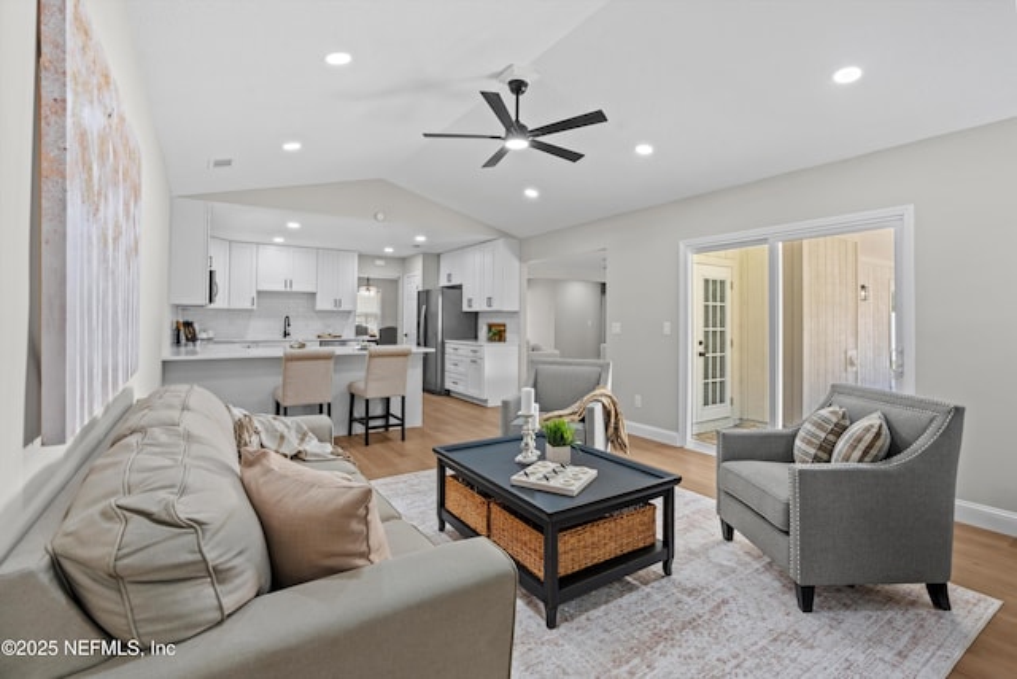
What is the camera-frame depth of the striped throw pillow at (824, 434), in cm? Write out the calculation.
Opposite edges: (835, 405), (804, 463)
True size across the view ≈ 32.4 cm
Size in pixels = √((835 - 804)² + (463 - 405)²) = 66 px
Focal length ≈ 480 px
Depth = focal length · true size / size in pixels = 480 · 32.4 / 66 = 235.6 cm
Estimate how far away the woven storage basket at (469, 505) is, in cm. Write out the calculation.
Opposite edges: (447, 475), (488, 535)
True size across the view ≈ 38.3 cm
Size in pixels = √((488 - 447)² + (535 - 475)²) = 73 px
Depth = focal length · true size / size in pixels = 480 · 38.3 / 73 = 251.8 cm
